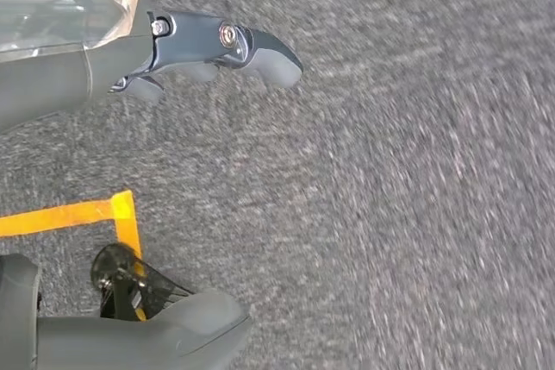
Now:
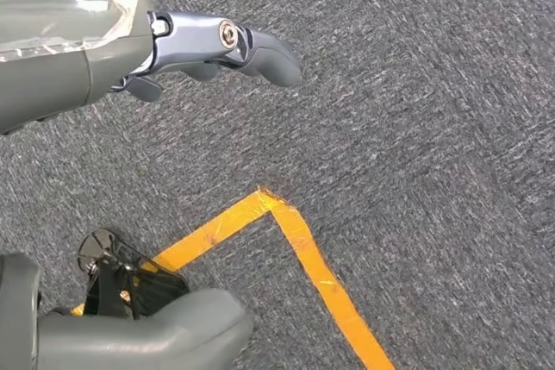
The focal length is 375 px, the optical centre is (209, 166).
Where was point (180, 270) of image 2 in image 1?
hidden
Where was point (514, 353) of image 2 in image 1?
out of view
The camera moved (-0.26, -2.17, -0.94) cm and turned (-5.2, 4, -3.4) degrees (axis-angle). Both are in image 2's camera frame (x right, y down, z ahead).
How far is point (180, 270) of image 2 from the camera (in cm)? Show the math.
Same point in image 1: hidden, so can't triangulate
Estimated depth ≈ 66.9 cm
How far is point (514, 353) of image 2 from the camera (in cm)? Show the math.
Same point in image 1: out of view, so can't triangulate
Estimated depth ≈ 59.9 cm
